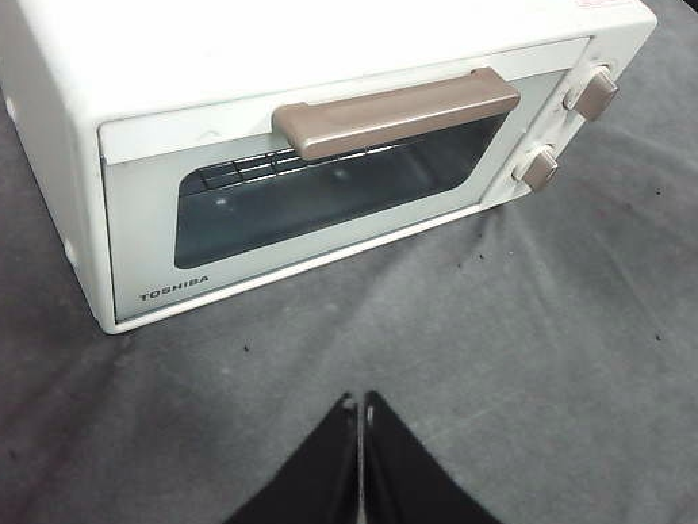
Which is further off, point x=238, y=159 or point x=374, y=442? point x=238, y=159
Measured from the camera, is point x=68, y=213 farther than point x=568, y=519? no
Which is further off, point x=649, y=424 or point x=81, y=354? point x=649, y=424
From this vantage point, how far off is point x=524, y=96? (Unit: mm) 393
